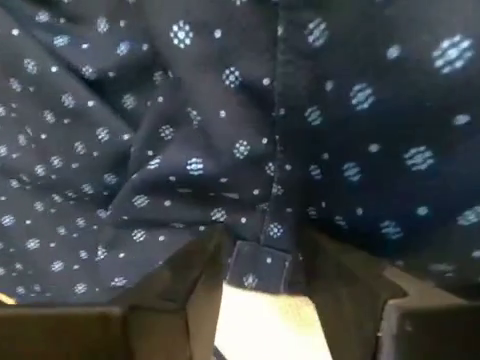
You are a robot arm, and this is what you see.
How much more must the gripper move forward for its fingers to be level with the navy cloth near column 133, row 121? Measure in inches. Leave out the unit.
0.9
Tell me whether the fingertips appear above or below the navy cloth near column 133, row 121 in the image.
below
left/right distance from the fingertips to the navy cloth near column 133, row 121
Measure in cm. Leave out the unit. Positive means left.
+4.8
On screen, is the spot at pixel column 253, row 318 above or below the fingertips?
below
